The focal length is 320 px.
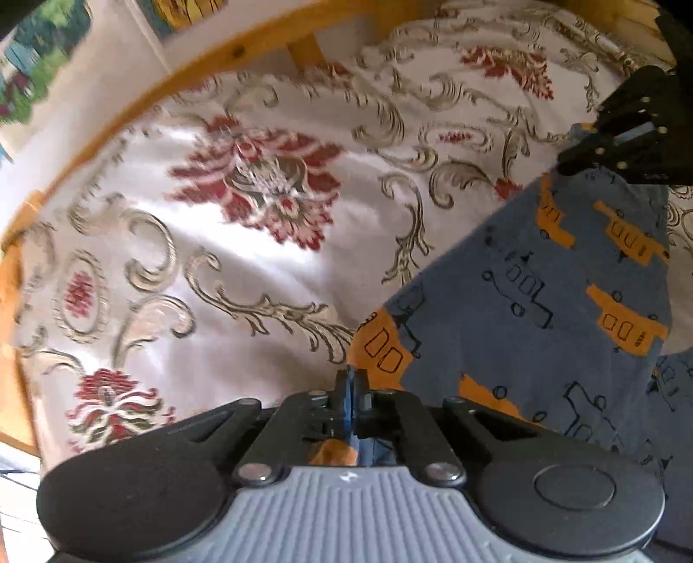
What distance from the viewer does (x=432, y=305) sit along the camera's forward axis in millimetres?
239

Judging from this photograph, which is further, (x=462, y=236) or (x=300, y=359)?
(x=462, y=236)

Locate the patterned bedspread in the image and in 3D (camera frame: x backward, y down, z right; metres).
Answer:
[260,269], at (-0.232, -0.023, -0.067)

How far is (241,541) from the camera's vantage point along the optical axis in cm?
3.8

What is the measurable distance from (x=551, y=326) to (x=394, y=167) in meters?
0.192

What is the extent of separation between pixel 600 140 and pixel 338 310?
0.260 meters

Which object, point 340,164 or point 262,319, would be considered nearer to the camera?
point 262,319

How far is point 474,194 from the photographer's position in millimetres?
284

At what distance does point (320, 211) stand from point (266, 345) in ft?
0.414

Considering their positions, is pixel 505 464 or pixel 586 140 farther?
pixel 586 140

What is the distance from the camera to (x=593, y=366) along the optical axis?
17.9 centimetres

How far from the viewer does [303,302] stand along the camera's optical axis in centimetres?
23.1

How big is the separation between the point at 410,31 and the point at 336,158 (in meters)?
0.395

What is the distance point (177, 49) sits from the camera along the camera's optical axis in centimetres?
34.2

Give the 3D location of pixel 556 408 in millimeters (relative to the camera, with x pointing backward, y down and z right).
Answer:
(-173, 72, 137)

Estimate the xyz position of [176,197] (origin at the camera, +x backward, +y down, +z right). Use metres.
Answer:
(-0.229, -0.086, -0.143)

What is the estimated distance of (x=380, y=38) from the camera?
1.500 ft

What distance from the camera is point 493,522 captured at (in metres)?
0.041
